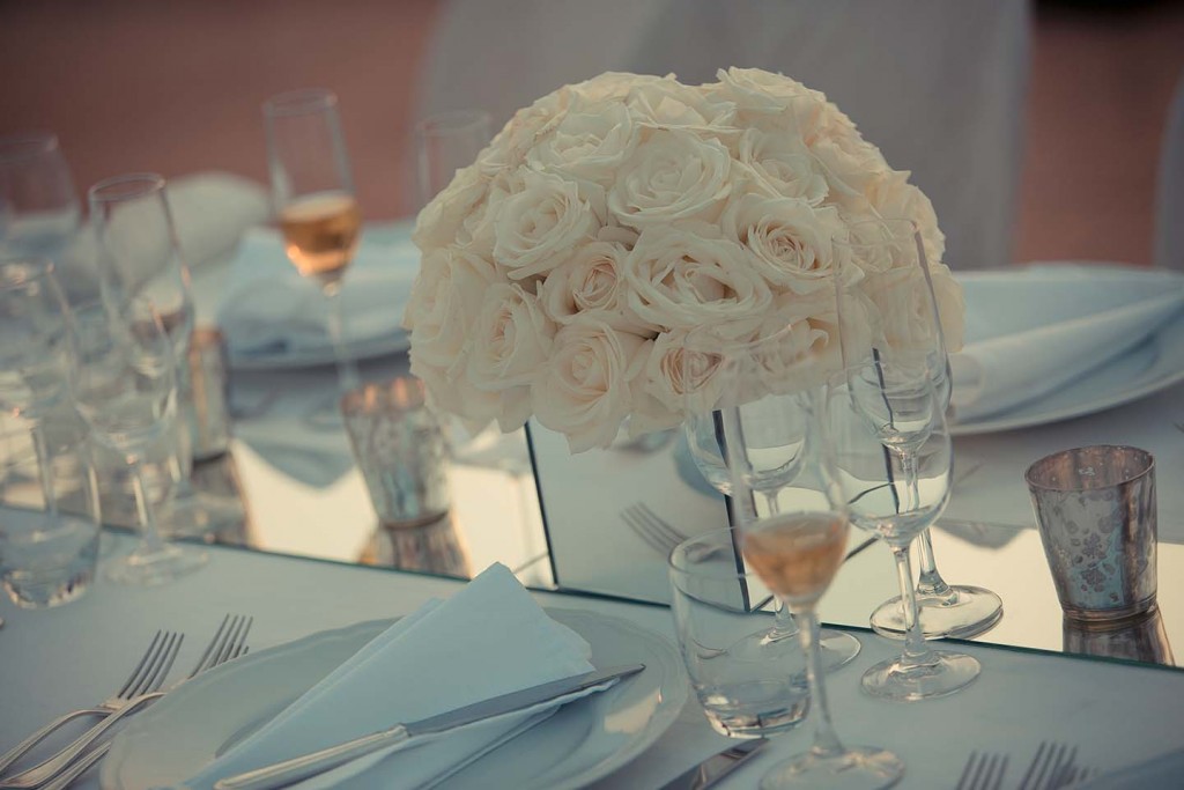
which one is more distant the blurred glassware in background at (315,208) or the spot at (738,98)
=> the blurred glassware in background at (315,208)
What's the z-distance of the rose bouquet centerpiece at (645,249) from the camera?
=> 1.14 m
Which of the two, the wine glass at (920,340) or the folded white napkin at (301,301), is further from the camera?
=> the folded white napkin
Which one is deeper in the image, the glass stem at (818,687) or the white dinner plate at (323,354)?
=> the white dinner plate
